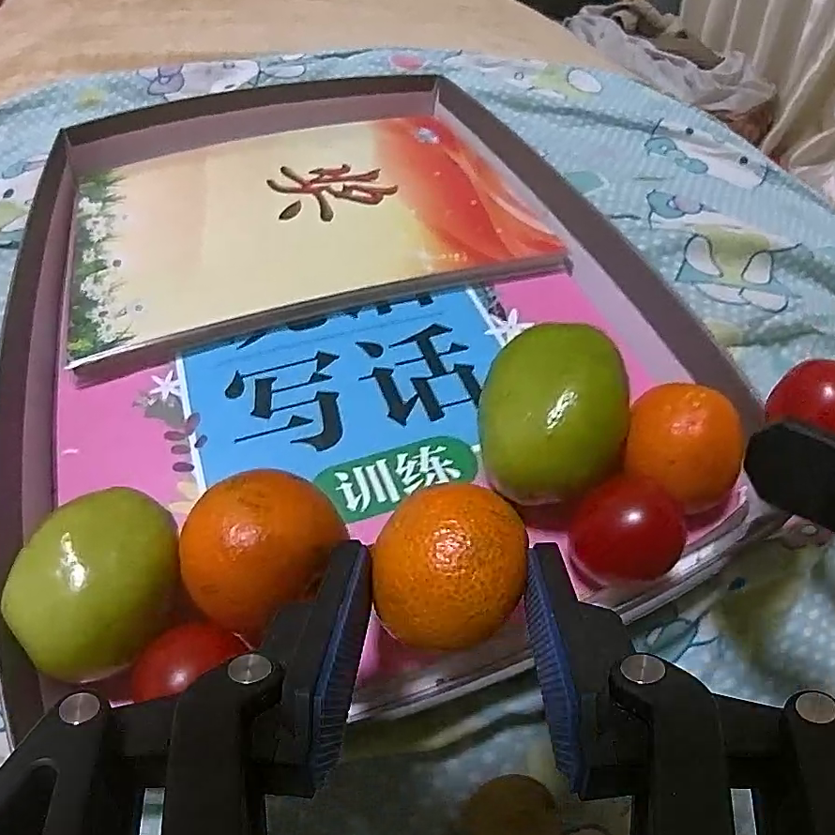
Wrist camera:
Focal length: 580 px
Of two statements, 'the green fruit @ (555,401) is left of the centre' and 'the green fruit @ (555,401) is right of the centre', which is false, the first or the second?
the first
Suppose the image were accidentally flipped horizontally. Would the red tomato @ (821,392) then show up to the left or right of the green fruit @ (555,401)?
left
If someone who confuses left with right were asked to point at the object on the right here, which would they point at, the orange @ (451,549) or the red tomato @ (821,392)?
the orange
Were the two exactly the same model, which would appear bigger in this gripper's view, the green fruit @ (555,401) or the red tomato @ (821,392)?
the red tomato
